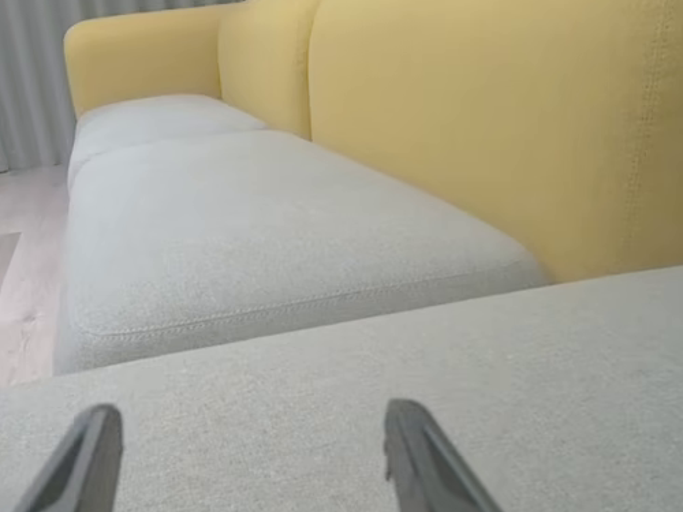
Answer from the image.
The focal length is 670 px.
### which is nearer, pixel x=555, y=313 or pixel x=205, y=105
pixel x=555, y=313

### Is pixel x=611, y=410 further back in the scene than pixel x=167, y=115?
nope

### Depth to pixel x=581, y=235, please.
~82.1 centimetres

### Work out whether pixel x=398, y=100 or pixel x=615, y=238 is the more distant one.
pixel x=398, y=100

### Say how far pixel x=615, y=238 is from pixel x=205, y=105.
~173.4 centimetres

### How far is pixel x=398, y=100 to pixel x=611, y=410?
~92.2 centimetres

